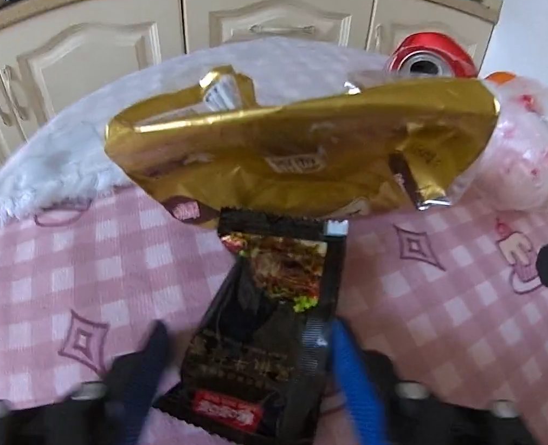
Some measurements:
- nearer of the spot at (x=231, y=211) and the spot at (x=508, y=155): the spot at (x=231, y=211)
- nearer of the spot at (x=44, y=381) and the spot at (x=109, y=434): the spot at (x=109, y=434)
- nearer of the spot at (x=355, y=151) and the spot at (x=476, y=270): the spot at (x=355, y=151)
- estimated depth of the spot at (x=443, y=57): 22.0 centimeters
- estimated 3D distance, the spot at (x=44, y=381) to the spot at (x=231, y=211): 10.4 centimeters
